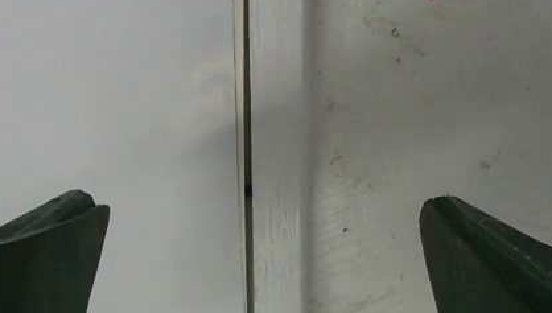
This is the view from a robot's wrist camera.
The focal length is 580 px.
The estimated depth of pixel (305, 198) from the camera is 21 centimeters.
From the look of it, pixel (127, 107) is 22 centimeters from the camera.
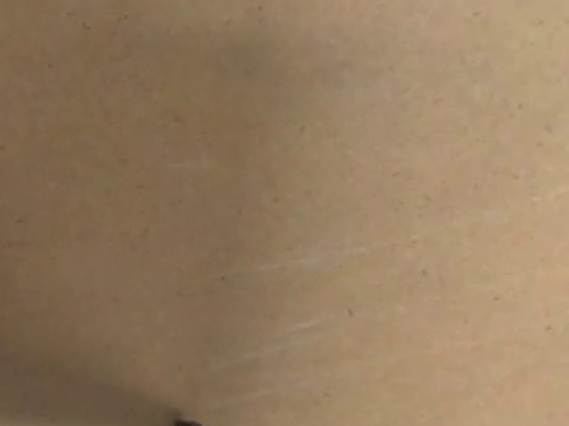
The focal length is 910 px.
The estimated depth of pixel (70, 353) from the camera is 14 centimeters.
From the look of it, pixel (427, 225) is 14 centimeters from the camera.
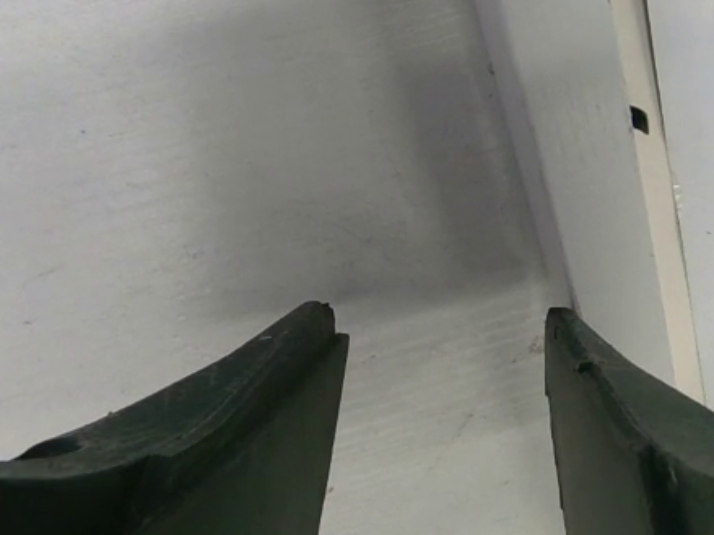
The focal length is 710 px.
The estimated depth of pixel (545, 457) from the camera is 19 centimeters.
From the look of it, pixel (443, 433) is 19 centimeters from the camera.
